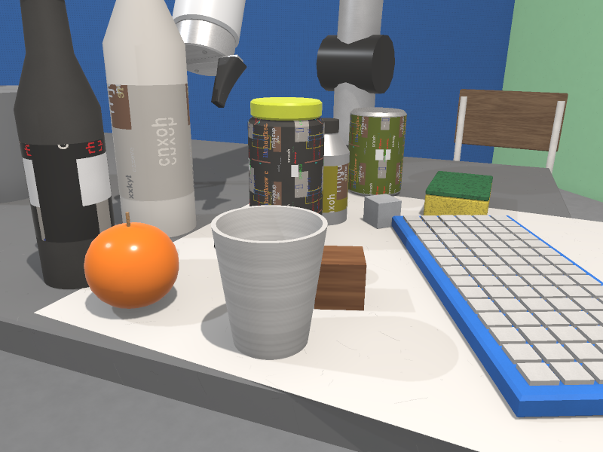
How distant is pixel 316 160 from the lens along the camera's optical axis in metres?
0.458

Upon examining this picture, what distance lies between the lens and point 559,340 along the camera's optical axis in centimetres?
30.1

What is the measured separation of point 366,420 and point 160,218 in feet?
1.021

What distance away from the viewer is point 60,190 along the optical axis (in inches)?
14.40

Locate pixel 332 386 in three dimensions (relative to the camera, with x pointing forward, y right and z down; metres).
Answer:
(0.281, 0.018, 0.092)

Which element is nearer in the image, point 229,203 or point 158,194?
point 158,194

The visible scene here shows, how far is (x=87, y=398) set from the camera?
148.5 centimetres

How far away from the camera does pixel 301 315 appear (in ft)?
0.983

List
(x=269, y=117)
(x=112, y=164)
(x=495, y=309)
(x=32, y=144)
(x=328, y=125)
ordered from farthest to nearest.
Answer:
(x=112, y=164) → (x=328, y=125) → (x=269, y=117) → (x=32, y=144) → (x=495, y=309)

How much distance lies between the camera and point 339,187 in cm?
53.5

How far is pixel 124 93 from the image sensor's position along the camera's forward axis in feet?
1.491

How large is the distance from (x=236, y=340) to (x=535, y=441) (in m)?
0.174

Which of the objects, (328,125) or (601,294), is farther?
(328,125)

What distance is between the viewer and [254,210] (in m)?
0.330

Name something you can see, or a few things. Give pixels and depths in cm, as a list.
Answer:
- block [341,279]: 35.7 cm
- keyboard [516,309]: 33.5 cm
- can [376,151]: 62.9 cm
- jar [286,152]: 44.2 cm

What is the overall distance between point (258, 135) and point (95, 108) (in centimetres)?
13.9

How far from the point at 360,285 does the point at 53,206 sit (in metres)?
0.236

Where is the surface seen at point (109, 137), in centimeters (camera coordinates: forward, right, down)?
(108.0, -42.0, -19.4)
